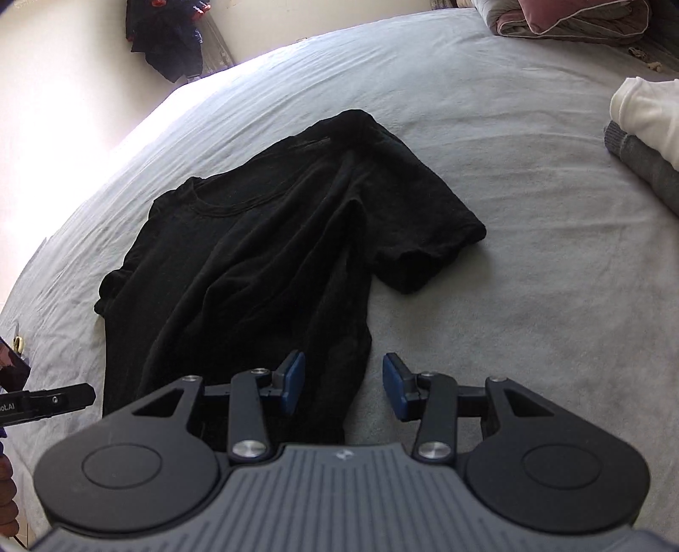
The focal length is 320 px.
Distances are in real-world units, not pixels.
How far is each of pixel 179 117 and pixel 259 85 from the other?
0.35 meters

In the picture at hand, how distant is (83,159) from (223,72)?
105.1 cm

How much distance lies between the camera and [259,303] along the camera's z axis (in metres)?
0.20

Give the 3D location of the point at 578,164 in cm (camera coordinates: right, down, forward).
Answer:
(21.1, -10.6, 21.0)

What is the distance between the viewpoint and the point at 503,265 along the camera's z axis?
18.4 cm

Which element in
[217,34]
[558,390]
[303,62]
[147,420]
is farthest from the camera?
[217,34]

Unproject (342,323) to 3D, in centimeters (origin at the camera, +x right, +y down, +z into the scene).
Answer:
(0.0, 2.5, 19.0)

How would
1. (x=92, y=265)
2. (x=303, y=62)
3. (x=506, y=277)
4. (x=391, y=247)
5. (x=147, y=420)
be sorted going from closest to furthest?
(x=147, y=420) < (x=506, y=277) < (x=391, y=247) < (x=92, y=265) < (x=303, y=62)

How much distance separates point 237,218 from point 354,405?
0.736ft

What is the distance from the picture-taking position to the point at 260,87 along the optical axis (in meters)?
0.67

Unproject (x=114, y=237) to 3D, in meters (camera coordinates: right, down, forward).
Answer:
(-0.386, -0.074, 0.429)

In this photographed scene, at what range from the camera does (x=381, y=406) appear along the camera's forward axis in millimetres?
157

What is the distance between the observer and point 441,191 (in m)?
0.22

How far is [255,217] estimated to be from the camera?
290mm

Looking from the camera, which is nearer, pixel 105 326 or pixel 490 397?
pixel 490 397

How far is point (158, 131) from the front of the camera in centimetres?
83.9

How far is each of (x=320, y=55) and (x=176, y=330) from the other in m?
0.84

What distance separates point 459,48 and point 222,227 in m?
0.56

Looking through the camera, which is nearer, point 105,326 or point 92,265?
point 105,326

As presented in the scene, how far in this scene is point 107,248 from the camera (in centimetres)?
41.8

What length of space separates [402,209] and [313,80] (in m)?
0.49

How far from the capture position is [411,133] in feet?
1.02

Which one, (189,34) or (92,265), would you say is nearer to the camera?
(92,265)
